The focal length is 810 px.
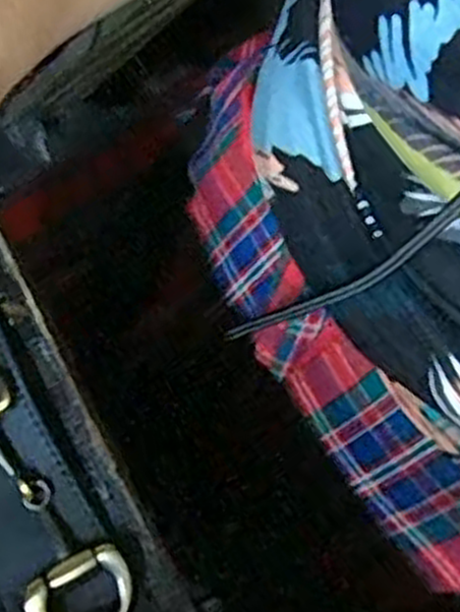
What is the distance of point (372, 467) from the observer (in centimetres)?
33.5

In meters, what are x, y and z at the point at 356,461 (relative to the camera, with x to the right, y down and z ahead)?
(0.048, 0.059, 0.338)

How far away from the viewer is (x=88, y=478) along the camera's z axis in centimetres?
21.6

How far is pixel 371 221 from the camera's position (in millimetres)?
294

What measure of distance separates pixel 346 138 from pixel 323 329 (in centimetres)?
7.7

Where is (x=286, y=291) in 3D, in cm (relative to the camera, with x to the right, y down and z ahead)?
(2.2, -0.7, 33.5)

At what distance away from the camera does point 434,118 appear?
0.820ft

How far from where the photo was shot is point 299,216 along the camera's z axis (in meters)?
0.314

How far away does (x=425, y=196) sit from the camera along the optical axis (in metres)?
0.280

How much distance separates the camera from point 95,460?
22.0 centimetres

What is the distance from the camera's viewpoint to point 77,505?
0.693 ft

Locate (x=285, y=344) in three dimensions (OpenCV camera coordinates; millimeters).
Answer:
(22, 14, 340)

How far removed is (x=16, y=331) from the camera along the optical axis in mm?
230
